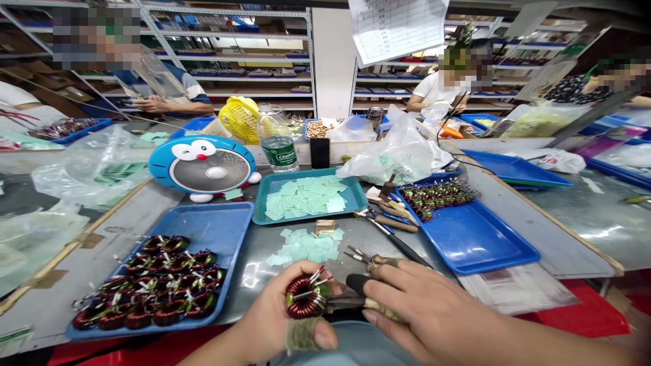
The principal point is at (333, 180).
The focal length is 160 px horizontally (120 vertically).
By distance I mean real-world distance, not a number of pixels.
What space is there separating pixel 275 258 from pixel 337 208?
0.764ft

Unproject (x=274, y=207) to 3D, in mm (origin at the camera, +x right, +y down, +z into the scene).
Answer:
(-184, 111, 502)

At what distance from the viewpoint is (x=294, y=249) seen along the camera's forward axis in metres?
0.41

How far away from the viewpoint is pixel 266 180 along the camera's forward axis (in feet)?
1.90

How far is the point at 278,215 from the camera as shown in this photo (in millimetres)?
482

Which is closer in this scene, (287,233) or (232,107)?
(287,233)

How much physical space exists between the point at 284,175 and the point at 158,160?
1.048 ft

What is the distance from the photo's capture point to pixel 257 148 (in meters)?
0.63

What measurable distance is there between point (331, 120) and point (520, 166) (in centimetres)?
99.3

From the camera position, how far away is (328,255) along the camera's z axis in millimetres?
400

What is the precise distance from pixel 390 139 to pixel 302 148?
1.127 feet

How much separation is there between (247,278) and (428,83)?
160.4cm

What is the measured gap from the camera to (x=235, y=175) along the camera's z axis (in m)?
0.51

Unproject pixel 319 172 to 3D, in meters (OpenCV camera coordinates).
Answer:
(-0.054, -0.042, 0.616)

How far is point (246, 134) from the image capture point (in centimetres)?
65.0

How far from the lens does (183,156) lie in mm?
392

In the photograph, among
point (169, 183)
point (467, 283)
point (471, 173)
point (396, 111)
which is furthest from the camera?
point (396, 111)

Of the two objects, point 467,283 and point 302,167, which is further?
point 302,167

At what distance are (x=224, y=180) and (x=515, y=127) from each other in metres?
1.29

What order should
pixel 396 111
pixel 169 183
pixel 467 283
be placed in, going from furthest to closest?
pixel 396 111 → pixel 169 183 → pixel 467 283

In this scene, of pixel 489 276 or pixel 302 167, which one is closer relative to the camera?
pixel 489 276

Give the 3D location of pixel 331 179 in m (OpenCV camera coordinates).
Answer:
(-0.008, -0.005, 0.601)

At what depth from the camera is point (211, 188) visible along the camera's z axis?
1.717ft
